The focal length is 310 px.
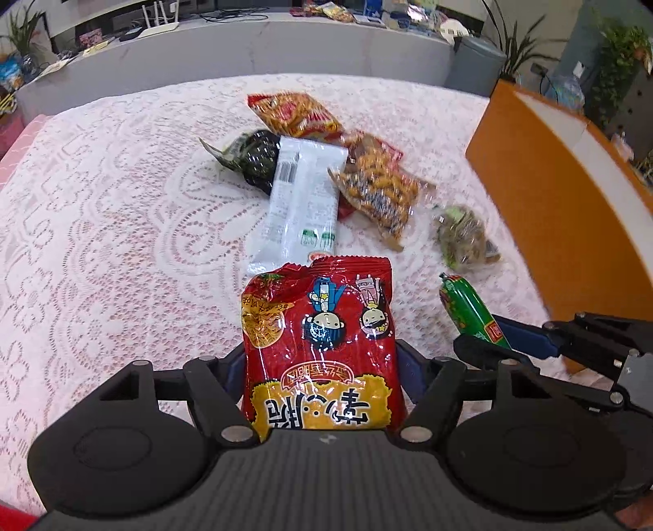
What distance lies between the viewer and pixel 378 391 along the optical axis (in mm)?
117

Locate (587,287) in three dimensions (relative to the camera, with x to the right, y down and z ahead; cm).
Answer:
(21.5, 1.2, 18.3)

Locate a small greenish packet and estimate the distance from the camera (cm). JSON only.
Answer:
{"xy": [463, 239], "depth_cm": 23.7}

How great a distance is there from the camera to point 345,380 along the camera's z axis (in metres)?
0.119

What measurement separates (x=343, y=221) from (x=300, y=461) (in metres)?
0.226

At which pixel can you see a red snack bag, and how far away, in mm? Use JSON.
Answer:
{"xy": [320, 339], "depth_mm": 128}

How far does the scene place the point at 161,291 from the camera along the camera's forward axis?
20.8cm

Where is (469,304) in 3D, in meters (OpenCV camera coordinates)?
(0.088, 0.020, 0.175)

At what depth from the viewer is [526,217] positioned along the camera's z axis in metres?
0.251

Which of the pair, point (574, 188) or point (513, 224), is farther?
point (513, 224)

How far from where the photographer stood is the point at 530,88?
153.4cm

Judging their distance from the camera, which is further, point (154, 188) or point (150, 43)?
point (150, 43)

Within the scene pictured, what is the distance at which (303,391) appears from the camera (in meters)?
0.116

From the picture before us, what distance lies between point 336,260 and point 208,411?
100 millimetres

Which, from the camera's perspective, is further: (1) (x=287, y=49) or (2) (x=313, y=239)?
(1) (x=287, y=49)

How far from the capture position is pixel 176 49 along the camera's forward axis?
3.259 ft

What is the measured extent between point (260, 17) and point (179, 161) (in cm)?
132.7

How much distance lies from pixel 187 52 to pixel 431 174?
1.392 m

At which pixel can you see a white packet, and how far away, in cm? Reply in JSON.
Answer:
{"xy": [302, 200], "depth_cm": 24.1}

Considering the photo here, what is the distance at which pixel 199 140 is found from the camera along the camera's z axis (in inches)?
12.01

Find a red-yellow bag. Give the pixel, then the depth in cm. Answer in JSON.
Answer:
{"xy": [295, 114], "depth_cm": 27.9}

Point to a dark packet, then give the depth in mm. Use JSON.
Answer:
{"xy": [255, 157], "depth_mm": 257}
